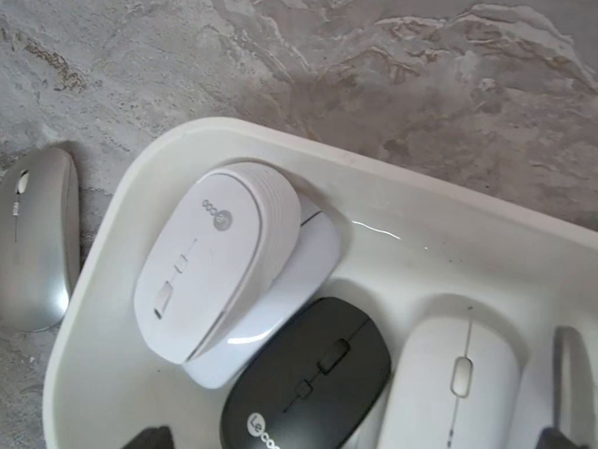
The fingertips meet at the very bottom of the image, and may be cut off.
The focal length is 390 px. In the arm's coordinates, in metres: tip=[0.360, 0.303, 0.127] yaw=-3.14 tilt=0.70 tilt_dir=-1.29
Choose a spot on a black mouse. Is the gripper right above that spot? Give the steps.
Black mouse: at (307, 394)
Where the gripper would land: (396, 387)
Offset right in the image ≈ -0.042 m
Offset up in the image ≈ -0.005 m
Image right, in the arm's axes = (cos(yaw), sin(yaw)) = (cos(-3.14), sin(-3.14)) = (-1.000, -0.002)
Image up, in the arm's axes = (-sin(yaw), cos(yaw)) = (0.002, -1.000)
Move = offset right * image right + offset up * image up = -0.042 * (-1.000, -0.002) + (-0.005) * (0.002, -1.000) = (0.042, 0.005) m
Goal = tip + move = (0.360, 0.303) + (0.042, 0.005) = (0.402, 0.308) m
Distance to move = sqrt(0.042^2 + 0.005^2) = 0.042 m
Lined up (within 0.02 m)? 0.042 >= 0.02, so no
